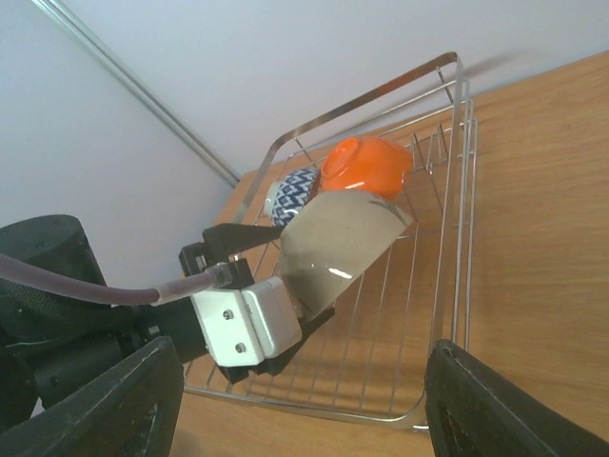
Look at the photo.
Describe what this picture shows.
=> A black and white robot gripper is at a beige bowl in a metal wire rack on a wooden surface, with an orange bowl and a patterned item behind it.
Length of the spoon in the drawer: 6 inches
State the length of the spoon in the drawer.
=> The spoon in the drawer is 6 inches long.
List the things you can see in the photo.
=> A wire rack, an orange bowl, a beige bowl, a dark blue and white patterned item, a robot arm with a gripper, a wooden surface and a pale wall are in view.
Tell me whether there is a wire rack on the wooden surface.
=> Yes, there is.
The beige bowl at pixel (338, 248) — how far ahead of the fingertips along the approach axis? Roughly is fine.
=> 0.15 m
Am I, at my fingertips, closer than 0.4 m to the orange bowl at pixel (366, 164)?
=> yes
